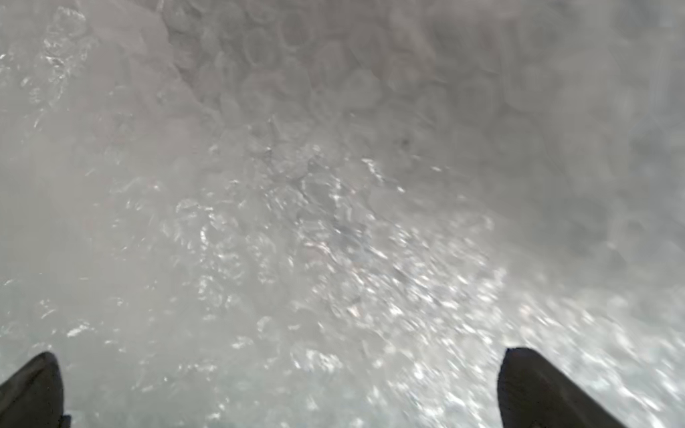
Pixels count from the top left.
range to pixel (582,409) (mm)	87
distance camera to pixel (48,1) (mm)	129
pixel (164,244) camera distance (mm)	169
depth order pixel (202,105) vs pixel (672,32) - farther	pixel (202,105)
